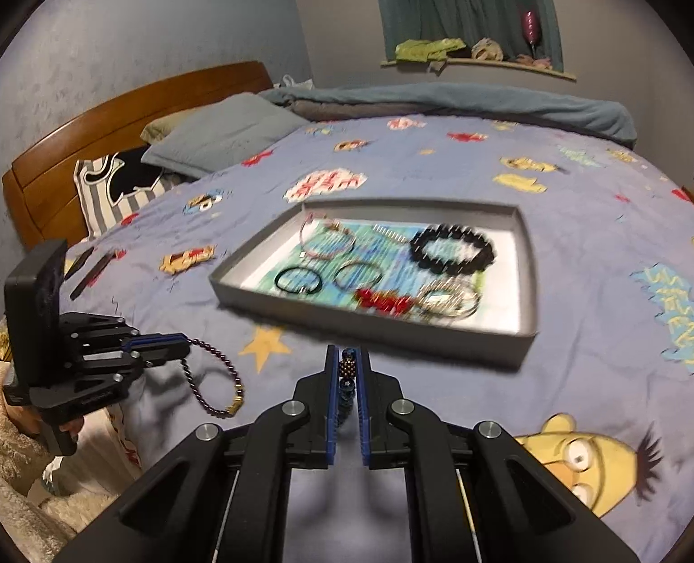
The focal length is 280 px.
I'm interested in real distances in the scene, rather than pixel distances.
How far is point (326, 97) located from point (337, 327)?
1326mm

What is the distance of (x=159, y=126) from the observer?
884mm

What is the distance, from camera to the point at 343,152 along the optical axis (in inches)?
27.55

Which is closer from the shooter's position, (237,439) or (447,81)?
(237,439)

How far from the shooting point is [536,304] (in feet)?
0.49

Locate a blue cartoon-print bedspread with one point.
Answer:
[596, 317]

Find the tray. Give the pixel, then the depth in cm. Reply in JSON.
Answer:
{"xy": [371, 323], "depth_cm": 18.7}

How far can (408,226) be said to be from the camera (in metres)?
0.33

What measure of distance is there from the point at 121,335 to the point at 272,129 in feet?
3.58

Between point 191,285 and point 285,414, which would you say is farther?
point 191,285

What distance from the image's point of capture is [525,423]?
0.419ft

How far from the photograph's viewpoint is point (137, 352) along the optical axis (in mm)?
165

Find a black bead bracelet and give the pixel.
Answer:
(452, 249)

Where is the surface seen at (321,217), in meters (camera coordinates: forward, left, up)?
(0.387, 0.037, 0.092)

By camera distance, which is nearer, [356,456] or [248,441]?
[248,441]

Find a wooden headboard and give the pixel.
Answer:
(123, 123)

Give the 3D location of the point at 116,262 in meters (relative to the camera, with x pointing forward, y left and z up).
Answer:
(0.452, 0.506, 0.045)

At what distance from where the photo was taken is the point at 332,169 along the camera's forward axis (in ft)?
1.91

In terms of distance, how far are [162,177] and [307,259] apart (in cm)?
90.4

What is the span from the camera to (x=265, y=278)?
303mm

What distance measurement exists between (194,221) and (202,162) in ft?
1.35
